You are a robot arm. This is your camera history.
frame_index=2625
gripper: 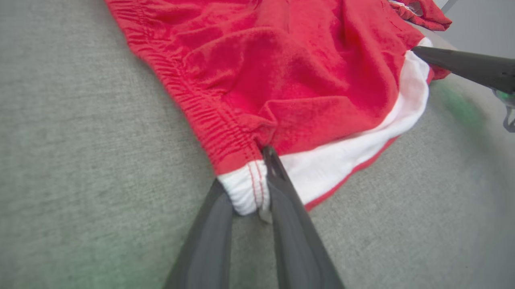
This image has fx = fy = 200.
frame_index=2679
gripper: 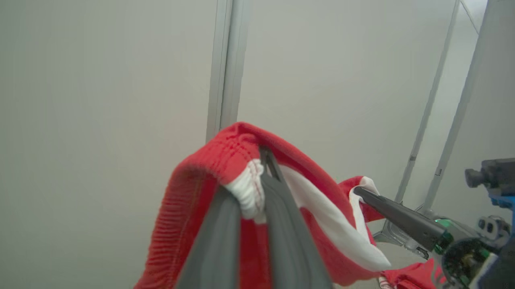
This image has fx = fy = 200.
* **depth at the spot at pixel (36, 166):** 276 mm
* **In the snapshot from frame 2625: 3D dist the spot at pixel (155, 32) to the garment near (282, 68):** 80 mm
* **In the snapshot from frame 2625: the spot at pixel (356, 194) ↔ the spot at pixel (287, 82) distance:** 77 mm
